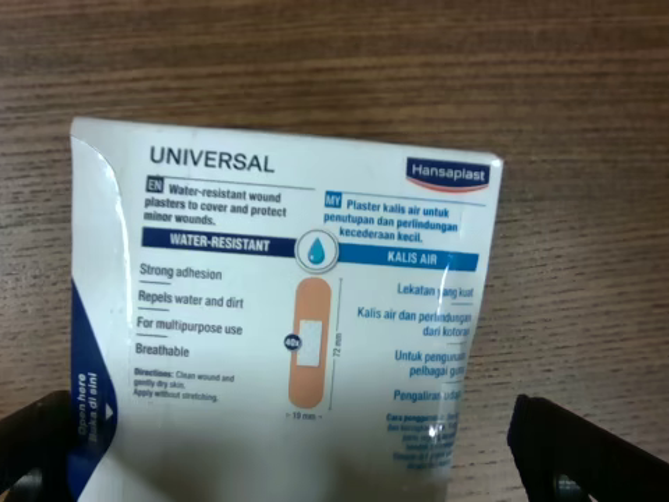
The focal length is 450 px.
I'd like the distance from the camera to the spot at x=324, y=190.
Answer: 7.9 cm.
Quick check: how far is the spot at x=527, y=223 from the spot at x=464, y=82?
Answer: 4.3 cm.
If you measured straight from the spot at x=544, y=151 to the spot at x=324, y=190 with a ruler, what would you get?
Answer: 8.3 cm.
camera to the spot at x=464, y=82 distance pls
Answer: 12.7 cm.
What is the Euclidean distance between the spot at x=202, y=396 and the spot at x=255, y=42?
Answer: 9.0 cm.
The spot at x=527, y=223 is less than 8 cm from camera, true?
Answer: Nope.
Along the viewing direction, how far away is the spot at x=255, y=42?
Answer: 11.8 cm.
Am I right that the spot at x=202, y=396 is closer to the camera than the spot at x=31, y=367, or not?
Answer: Yep.
